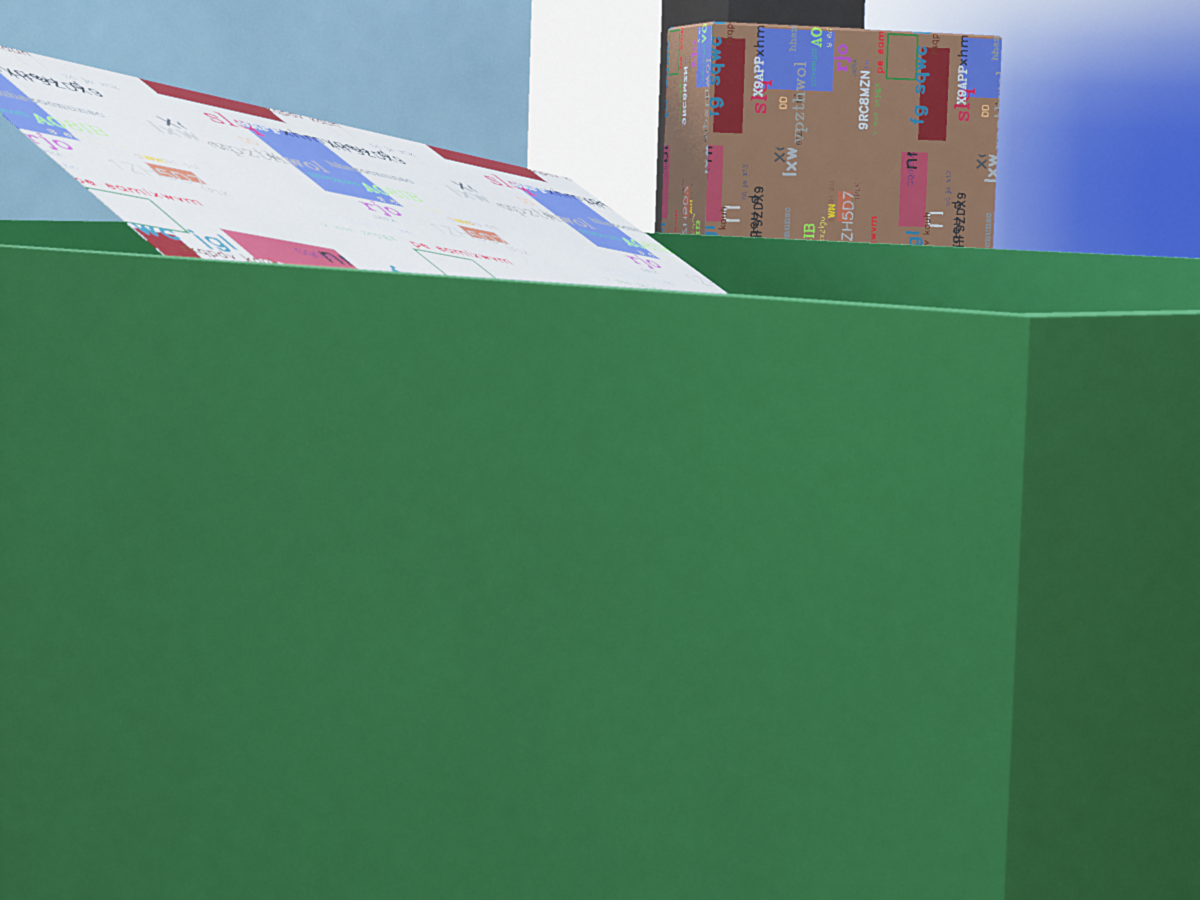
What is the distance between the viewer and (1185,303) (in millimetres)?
634

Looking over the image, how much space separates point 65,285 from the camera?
0.437 metres

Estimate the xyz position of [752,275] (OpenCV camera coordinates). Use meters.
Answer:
(0.040, -0.046, 0.730)

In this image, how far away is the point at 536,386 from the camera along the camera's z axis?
36.0cm

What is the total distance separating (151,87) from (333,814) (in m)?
0.252

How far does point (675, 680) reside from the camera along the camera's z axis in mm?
344

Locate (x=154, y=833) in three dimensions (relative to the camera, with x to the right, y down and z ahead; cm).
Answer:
(-6.8, 5.9, 42.6)

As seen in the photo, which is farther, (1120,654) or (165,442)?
(165,442)

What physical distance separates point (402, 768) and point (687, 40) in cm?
51.3

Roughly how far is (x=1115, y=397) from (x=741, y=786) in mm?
66

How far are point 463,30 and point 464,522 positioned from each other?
0.793 m

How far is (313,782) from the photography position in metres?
0.397

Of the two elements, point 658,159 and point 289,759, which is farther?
point 658,159

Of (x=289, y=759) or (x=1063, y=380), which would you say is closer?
(x=1063, y=380)

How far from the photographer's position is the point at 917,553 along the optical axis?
1.035 ft

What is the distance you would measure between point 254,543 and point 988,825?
0.447 ft

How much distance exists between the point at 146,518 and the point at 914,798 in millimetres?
153

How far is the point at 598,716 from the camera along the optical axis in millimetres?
354

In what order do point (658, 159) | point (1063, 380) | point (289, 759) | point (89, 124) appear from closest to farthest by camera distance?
1. point (1063, 380)
2. point (289, 759)
3. point (89, 124)
4. point (658, 159)

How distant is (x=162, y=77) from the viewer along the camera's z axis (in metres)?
1.048

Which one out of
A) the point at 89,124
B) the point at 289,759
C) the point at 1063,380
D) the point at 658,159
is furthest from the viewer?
the point at 658,159

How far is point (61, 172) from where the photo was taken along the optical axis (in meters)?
1.023

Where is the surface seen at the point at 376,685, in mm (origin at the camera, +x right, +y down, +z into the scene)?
(-31, 33, 386)
